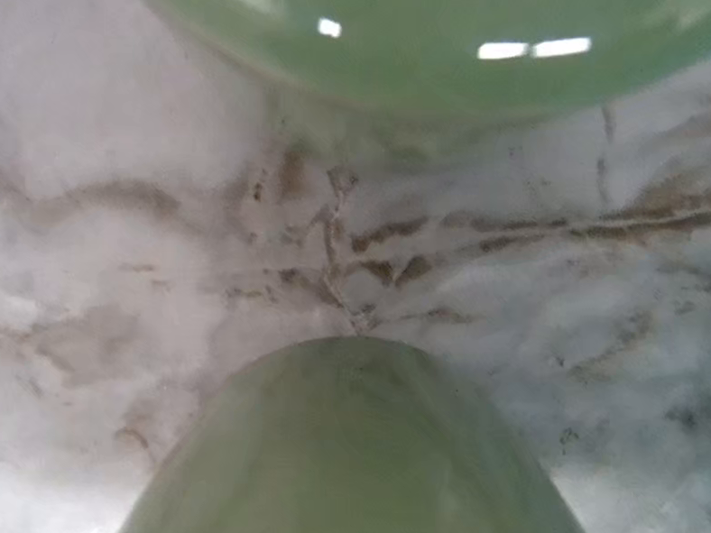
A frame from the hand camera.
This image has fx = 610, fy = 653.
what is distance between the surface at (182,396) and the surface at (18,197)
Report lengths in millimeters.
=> ~52 millimetres.
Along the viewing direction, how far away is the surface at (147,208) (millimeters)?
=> ~128 millimetres.
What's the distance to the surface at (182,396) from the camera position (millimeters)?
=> ~131 millimetres.
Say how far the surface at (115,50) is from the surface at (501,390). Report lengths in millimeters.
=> ~105 millimetres.
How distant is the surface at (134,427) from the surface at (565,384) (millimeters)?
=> ~95 millimetres.
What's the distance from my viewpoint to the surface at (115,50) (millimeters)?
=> ~126 millimetres.
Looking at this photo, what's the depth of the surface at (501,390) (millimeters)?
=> ~132 millimetres.
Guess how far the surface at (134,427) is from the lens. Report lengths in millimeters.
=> ~131 millimetres.
